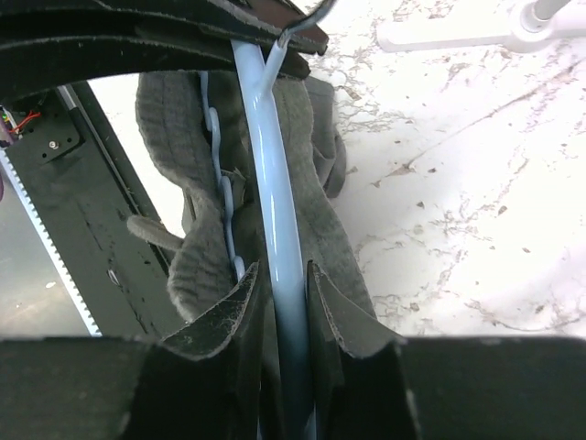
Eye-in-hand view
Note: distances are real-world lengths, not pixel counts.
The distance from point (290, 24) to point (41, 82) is 3.7 inches.
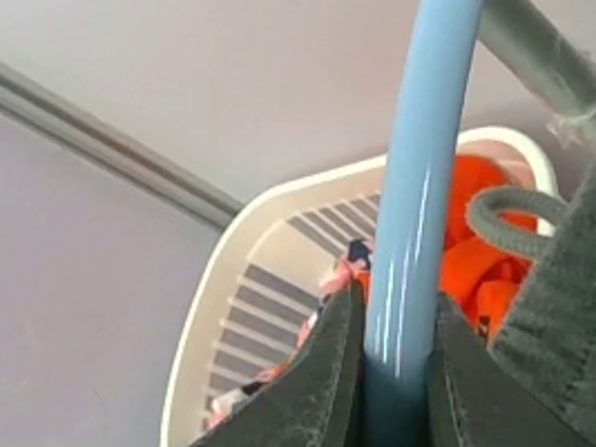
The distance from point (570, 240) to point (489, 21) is 4.1 inches.
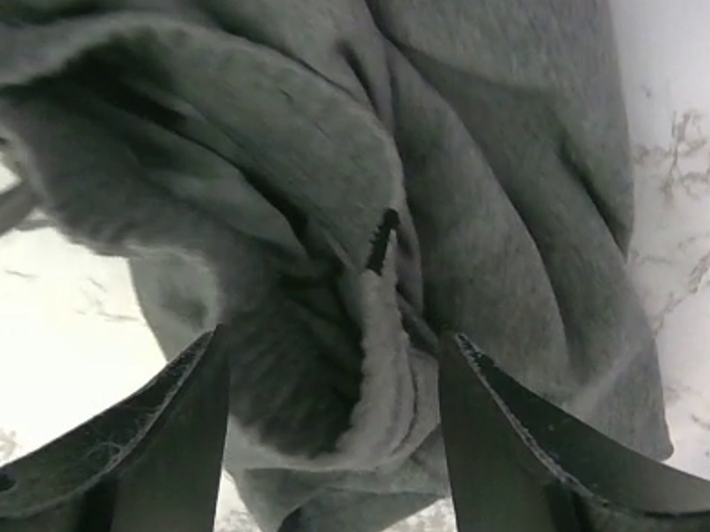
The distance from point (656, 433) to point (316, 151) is 6.1 inches.
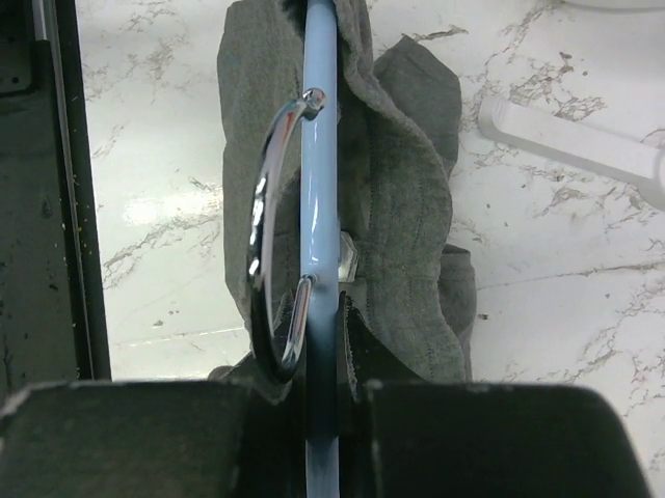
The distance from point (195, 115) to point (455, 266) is 10.7 inches.
